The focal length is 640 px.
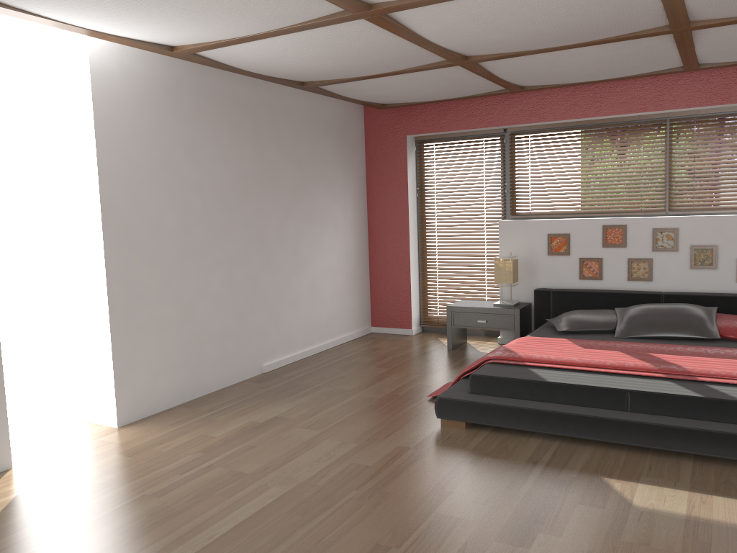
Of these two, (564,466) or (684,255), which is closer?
(564,466)

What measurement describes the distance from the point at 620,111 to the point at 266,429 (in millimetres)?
4058

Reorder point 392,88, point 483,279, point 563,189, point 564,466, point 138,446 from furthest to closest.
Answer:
point 483,279
point 563,189
point 392,88
point 138,446
point 564,466

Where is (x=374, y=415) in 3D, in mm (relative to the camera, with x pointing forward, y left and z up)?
(4198, -40, -916)

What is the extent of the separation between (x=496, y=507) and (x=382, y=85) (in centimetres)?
348

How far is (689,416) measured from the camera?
3.39 meters

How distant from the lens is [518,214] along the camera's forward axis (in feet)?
20.8

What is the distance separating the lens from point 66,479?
3.34 meters

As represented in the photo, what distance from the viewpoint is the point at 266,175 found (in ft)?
17.8

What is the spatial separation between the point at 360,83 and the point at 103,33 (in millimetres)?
2142

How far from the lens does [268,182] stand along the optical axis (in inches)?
214

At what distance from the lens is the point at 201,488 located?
3.17 metres

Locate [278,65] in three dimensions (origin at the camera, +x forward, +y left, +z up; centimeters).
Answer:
(428, 60, 141)

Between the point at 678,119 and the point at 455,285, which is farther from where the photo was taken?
the point at 455,285

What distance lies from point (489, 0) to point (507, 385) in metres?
2.16

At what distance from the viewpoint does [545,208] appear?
6.19m

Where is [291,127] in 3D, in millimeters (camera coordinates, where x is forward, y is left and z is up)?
(5703, 691, 1334)

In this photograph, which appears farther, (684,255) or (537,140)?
(537,140)

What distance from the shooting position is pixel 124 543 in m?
2.66

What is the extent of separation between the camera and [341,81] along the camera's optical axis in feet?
16.4

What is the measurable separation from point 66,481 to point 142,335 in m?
1.18

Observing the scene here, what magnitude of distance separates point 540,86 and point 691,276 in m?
2.08

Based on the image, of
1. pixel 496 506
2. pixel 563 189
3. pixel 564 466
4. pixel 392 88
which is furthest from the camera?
pixel 563 189
